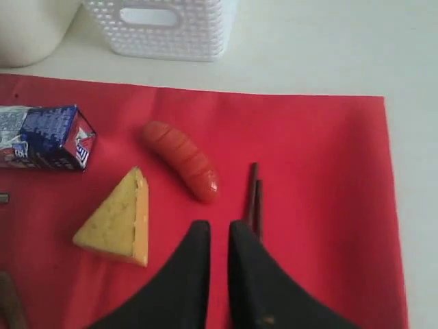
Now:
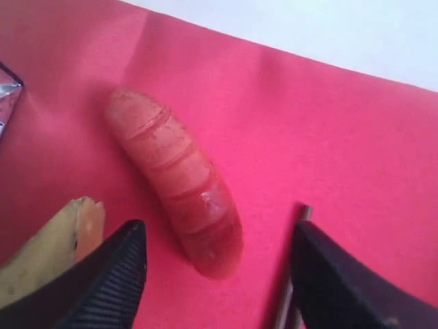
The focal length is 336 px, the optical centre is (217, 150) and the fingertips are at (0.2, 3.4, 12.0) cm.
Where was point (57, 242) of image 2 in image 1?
[128, 187]
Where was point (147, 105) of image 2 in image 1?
[162, 124]
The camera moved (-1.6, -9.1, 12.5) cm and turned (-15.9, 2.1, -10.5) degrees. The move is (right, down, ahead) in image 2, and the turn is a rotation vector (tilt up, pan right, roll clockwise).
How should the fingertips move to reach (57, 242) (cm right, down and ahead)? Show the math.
In image 1: (128, 187)
Lens distortion: small
With the camera's turn undone = (128, 187) rotated by (15.9, -2.1, 10.5) degrees = (117, 75)
Shift in y = 75 − 242 = -167 px
Pixels from centre = 75 − 150 = -75 px
Depth = (focal length × move down − pixels from centre × move ahead) / shift = (336 × (-9.1) − (-75) × 12.5) / (-167) = (-3057.6 − (-937.5)) / (-167) = -2120.1 / (-167) = 12.7 cm
Right of the camera = (x − centre x) × depth / focal length = (57 − 217) × 12.7 / 336 = -6.0 cm
Down from the camera = (y − centre y) × depth / focal length = (242 − 150) × 12.7 / 336 = 3.5 cm
Offset = (right, down, depth) − fingertips = (-6.0, 3.5, 12.7) − (0.2, 3.4, 12.0) = (-6.2, 0.1, 0.7) cm
Would the fingertips close on that exact spot? no
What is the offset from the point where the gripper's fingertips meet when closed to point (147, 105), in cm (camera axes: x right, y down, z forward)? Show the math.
In image 1: (162, 124)
Lens distortion: small
With the camera's turn undone = (162, 124) rotated by (15.9, -2.1, 10.5) degrees = (160, 14)
Shift in y = 14 − 105 = -91 px
Pixels from centre = 14 − 150 = -136 px
Depth = (focal length × move down − pixels from centre × move ahead) / shift = (336 × (-9.1) − (-136) × 12.5) / (-91) = (-3057.6 − (-1700)) / (-91) = -1357.6 / (-91) = 14.9 cm
Right of the camera = (x − centre x) × depth / focal length = (147 − 217) × 14.9 / 336 = -3.1 cm
Down from the camera = (y − centre y) × depth / focal length = (105 − 150) × 14.9 / 336 = -2.0 cm
Offset = (right, down, depth) − fingertips = (-3.1, -2.0, 14.9) − (0.2, 3.4, 12.0) = (-3.3, -5.4, 2.9) cm
Would the fingertips close on that exact spot? no
